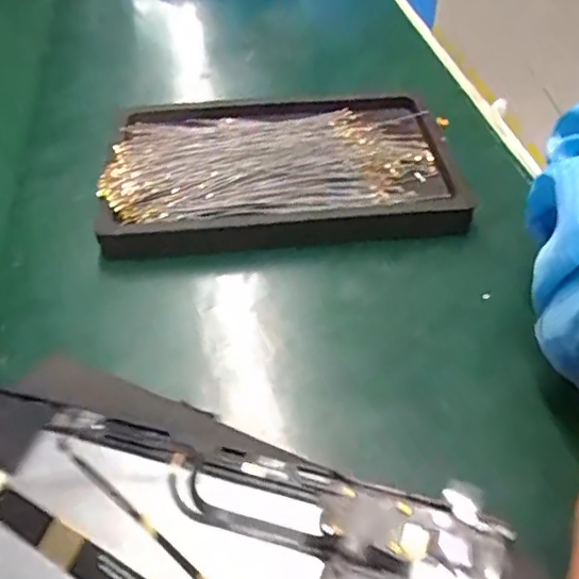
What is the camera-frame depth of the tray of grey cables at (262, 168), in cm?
43.2
